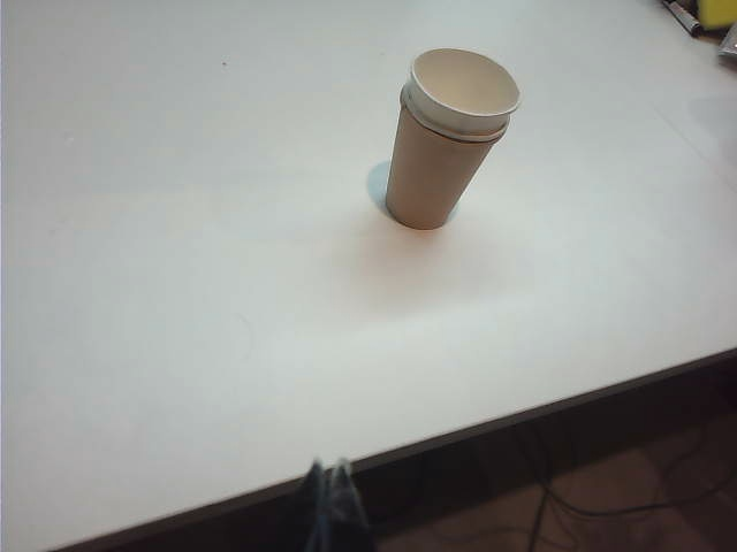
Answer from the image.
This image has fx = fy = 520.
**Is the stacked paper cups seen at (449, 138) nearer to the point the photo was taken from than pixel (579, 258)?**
yes

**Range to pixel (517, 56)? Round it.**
61 cm

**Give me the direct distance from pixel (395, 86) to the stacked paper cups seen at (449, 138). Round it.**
21 cm

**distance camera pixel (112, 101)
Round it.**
42 cm

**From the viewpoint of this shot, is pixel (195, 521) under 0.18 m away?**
no

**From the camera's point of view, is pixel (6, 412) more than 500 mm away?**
no

